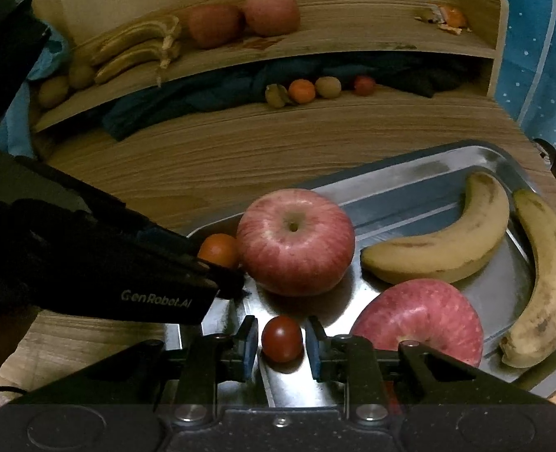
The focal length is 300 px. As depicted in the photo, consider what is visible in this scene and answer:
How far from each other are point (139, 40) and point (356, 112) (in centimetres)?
30.5

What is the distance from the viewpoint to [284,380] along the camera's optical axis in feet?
0.529

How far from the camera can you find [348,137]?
0.282 m

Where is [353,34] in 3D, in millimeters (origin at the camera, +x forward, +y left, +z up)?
(295, -84, 219)

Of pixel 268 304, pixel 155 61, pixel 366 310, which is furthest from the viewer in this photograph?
pixel 155 61

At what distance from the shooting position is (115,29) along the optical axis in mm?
344

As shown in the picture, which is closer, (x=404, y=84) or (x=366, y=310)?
(x=366, y=310)

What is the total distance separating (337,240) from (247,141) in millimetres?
184

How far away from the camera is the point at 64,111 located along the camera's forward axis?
0.354m

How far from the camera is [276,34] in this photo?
0.316 m

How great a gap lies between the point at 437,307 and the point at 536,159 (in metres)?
0.243

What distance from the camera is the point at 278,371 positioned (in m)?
0.165

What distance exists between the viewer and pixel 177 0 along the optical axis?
335mm

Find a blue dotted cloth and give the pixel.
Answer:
[545,48]

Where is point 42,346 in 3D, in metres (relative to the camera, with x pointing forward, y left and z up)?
(0.200, 0.212, -0.102)

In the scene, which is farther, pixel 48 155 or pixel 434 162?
pixel 48 155

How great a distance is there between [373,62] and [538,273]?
28.2 centimetres

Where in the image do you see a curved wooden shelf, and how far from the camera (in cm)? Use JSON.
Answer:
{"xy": [360, 43], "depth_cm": 28.2}

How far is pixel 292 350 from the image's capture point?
0.494 ft

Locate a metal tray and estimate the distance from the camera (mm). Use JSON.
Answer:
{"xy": [435, 163], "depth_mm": 229}

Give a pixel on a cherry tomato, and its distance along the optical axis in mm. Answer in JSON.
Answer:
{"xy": [281, 338], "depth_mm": 147}
